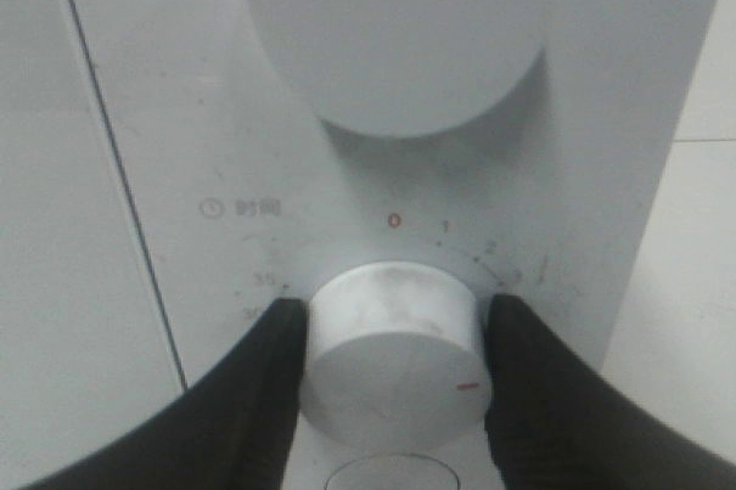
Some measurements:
What is the full left/right, up/down, forward/back move of the jaws toward the larger power knob seen at x=397, y=17?
Answer: Should be 0.0 centimetres right, 6.5 centimetres up and 2.7 centimetres back.
Tell me how far the end effector's fingertips are from the timer knob seen at x=392, y=353.
Answer: Distance is 1.4 centimetres.
